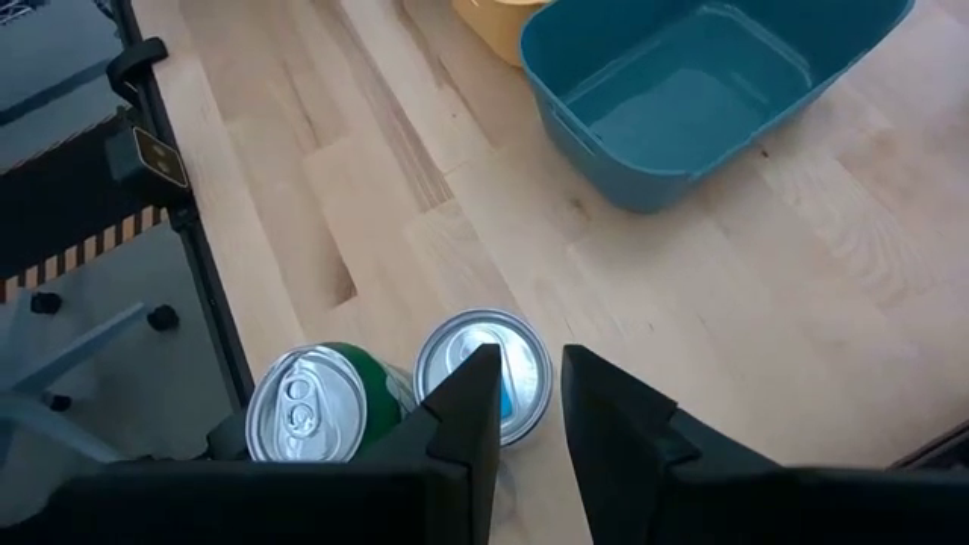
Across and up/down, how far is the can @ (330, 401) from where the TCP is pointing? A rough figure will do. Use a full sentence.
The in-plane displacement between the gripper axis and the can @ (330, 401) amounts to 0.07 meters left and 0.06 meters down.

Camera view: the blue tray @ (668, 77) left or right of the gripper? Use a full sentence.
The blue tray lies to the gripper's right.

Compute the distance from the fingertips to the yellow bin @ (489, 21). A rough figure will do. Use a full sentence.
The yellow bin sits 0.32 meters from the gripper's fingertips.

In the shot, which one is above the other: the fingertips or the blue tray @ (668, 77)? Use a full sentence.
The blue tray @ (668, 77) appears above the fingertips in the shot.

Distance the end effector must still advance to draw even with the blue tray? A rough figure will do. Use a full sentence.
The approach-axis offset between the TCP and the blue tray is 0.30 meters.

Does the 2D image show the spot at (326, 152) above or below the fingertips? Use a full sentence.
In the 2D image, the spot at (326, 152) is above the fingertips.

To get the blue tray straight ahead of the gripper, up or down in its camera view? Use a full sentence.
For the fingers to point right at the blue tray, the wrist-cam view says move up.

